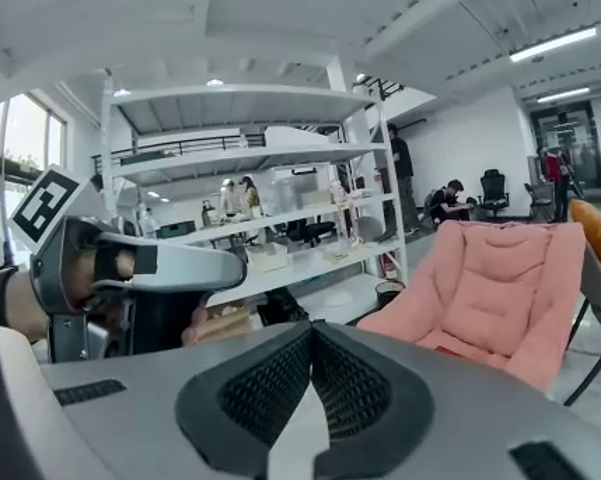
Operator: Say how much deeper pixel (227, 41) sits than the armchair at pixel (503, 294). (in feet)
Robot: 2.6
